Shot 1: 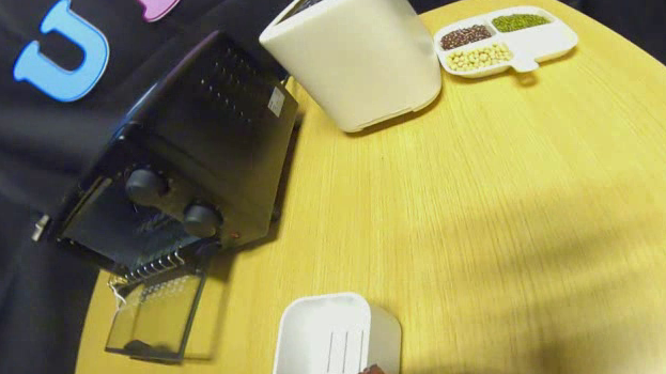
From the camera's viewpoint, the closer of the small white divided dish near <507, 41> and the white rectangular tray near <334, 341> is the white rectangular tray.
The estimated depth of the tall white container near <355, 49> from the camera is 0.293 metres.
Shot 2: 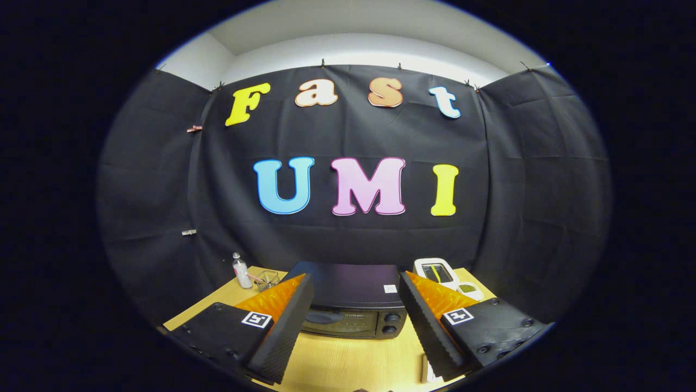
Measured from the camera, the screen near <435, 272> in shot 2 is 0.491 metres away.
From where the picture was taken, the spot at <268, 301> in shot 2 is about 0.088 metres away.
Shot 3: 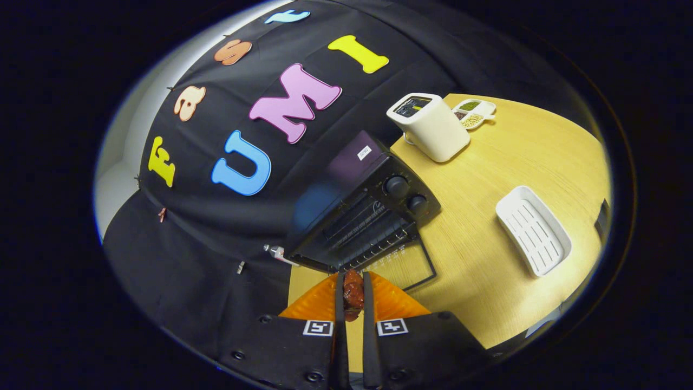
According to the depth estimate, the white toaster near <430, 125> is 0.323 metres from the camera.
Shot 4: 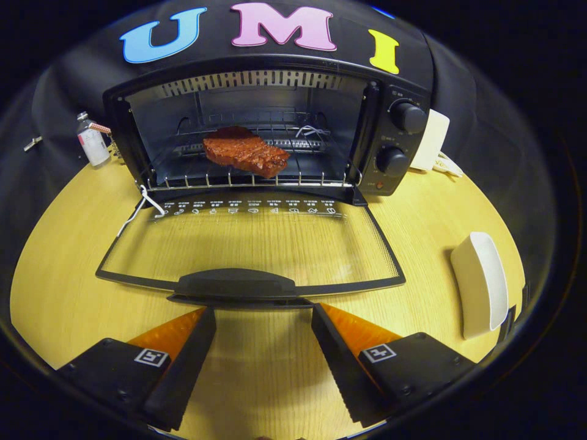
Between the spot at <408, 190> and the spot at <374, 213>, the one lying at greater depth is the spot at <408, 190>.
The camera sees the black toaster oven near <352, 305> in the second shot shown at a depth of 0.324 metres.
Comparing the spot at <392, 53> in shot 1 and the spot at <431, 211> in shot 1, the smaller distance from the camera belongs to the spot at <431, 211> in shot 1.
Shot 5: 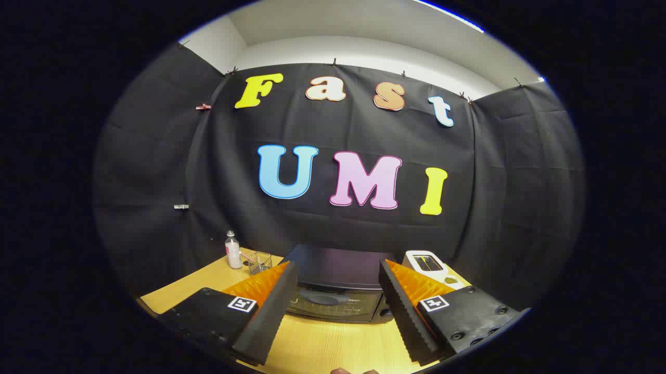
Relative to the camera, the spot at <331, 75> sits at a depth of 0.823 metres.
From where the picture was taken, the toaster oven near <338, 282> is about 0.338 metres away.
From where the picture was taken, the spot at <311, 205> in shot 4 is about 0.241 metres away.
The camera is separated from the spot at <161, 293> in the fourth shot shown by 0.150 metres.
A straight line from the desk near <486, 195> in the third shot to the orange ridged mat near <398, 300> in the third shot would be 0.313 metres long.
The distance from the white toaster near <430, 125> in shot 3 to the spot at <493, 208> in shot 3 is 0.234 metres.
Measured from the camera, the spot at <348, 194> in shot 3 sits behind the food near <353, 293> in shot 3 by 0.182 metres.
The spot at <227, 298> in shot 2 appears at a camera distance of 0.484 metres.
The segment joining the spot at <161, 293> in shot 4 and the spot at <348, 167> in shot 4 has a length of 0.250 metres.
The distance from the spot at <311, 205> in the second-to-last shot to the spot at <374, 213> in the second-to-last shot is 0.090 metres.
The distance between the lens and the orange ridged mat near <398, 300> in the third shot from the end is 0.092 metres.
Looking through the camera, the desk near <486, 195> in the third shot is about 0.276 metres away.
